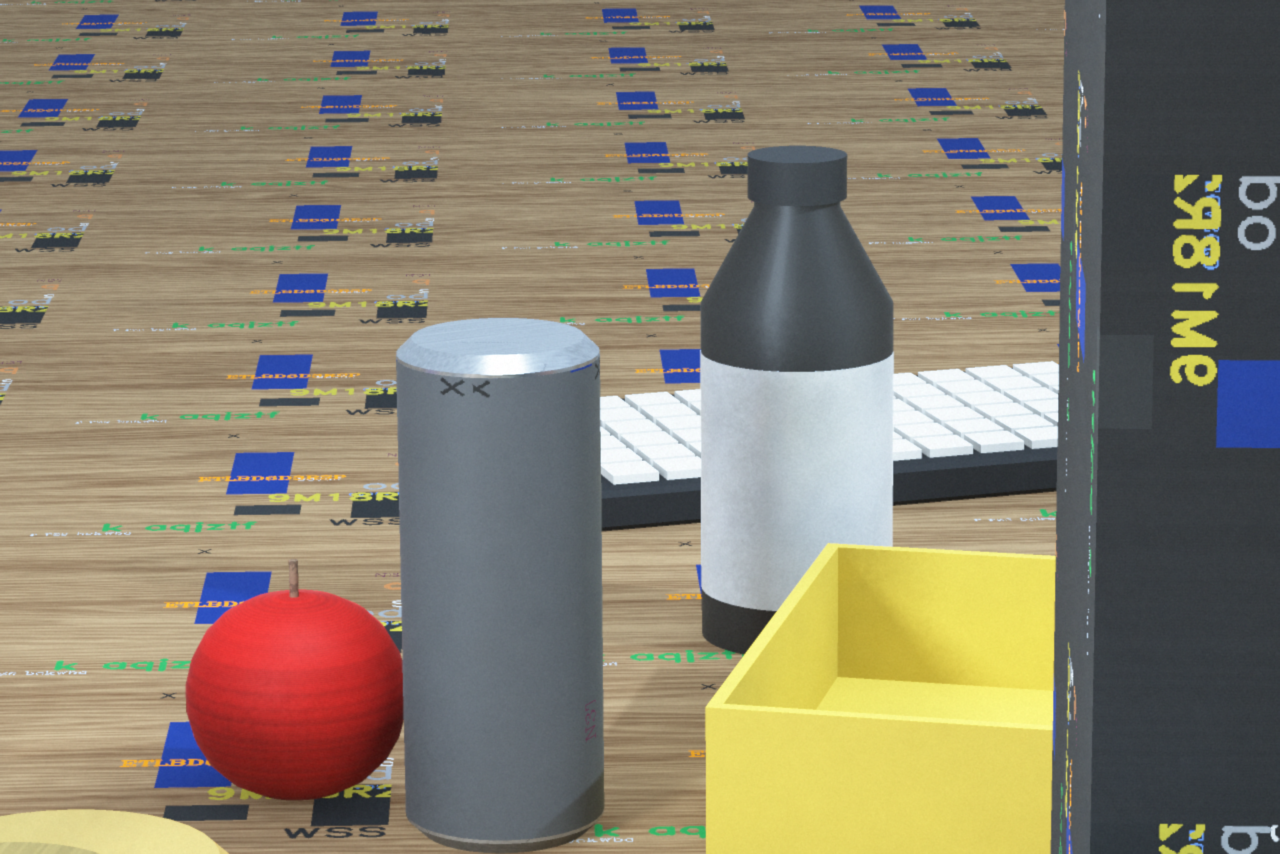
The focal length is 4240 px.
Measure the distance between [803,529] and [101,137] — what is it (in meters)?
0.98

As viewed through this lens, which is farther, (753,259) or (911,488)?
(911,488)

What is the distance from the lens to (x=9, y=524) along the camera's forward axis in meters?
1.44

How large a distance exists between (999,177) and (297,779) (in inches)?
38.61

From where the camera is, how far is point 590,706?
1113 millimetres

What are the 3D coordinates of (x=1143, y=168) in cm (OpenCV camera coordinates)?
(8.5, -4.3, 71.2)

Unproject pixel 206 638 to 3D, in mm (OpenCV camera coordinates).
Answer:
(-117, 57, 1147)

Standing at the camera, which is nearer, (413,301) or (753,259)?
(753,259)

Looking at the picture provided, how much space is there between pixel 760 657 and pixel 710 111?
113.1 cm

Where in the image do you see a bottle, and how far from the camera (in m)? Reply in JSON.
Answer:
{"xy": [791, 394], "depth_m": 1.261}

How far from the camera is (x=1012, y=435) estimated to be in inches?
58.28

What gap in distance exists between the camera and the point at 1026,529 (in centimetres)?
142.3

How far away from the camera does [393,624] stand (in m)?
1.32

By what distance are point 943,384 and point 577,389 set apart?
1.589 feet

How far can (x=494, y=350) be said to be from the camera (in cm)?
108.7

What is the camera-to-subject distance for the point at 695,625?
4.318 ft

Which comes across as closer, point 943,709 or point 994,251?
point 943,709

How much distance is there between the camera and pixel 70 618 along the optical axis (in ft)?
4.36
